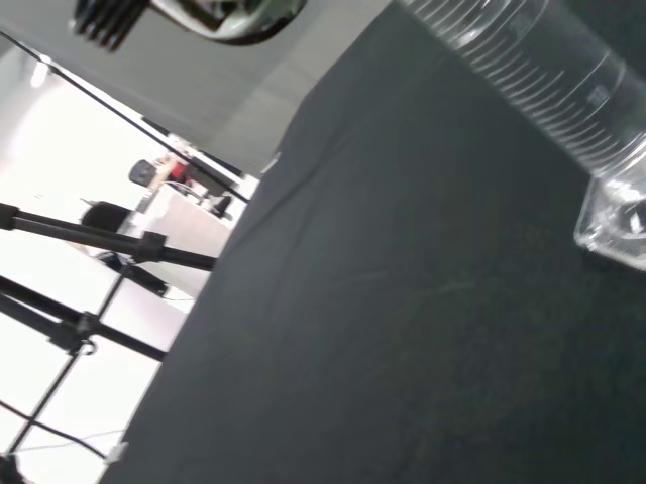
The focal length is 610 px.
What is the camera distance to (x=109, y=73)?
203.9 cm

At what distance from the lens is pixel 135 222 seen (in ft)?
8.772

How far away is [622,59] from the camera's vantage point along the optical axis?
248mm

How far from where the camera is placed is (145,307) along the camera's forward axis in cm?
263.0

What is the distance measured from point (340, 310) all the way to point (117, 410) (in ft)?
6.163

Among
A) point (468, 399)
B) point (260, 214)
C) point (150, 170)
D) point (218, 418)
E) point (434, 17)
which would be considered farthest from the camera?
point (150, 170)

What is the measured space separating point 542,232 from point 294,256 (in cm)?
27.1

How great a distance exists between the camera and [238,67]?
1824 millimetres

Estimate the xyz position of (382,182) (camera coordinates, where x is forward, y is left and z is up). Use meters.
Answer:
(0.402, -0.037, 0.040)

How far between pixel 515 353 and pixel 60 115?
23.357ft

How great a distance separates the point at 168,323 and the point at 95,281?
1.177 feet

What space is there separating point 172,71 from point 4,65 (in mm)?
5568

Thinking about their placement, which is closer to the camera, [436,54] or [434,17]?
[434,17]

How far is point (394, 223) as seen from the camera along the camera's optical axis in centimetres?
34.5

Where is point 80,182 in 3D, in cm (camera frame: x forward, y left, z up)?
(652.8, 257.8, 64.4)

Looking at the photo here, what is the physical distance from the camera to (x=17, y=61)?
21.571 feet

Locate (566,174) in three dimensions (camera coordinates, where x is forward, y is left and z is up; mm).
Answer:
(233, -90, 26)

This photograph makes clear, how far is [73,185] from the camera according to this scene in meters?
6.504

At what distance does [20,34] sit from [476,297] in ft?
7.207

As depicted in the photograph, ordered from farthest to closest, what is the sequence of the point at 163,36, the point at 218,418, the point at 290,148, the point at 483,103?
the point at 163,36
the point at 290,148
the point at 218,418
the point at 483,103

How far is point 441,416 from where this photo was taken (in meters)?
0.210

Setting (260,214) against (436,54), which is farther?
(260,214)

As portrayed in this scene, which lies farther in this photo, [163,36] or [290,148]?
[163,36]
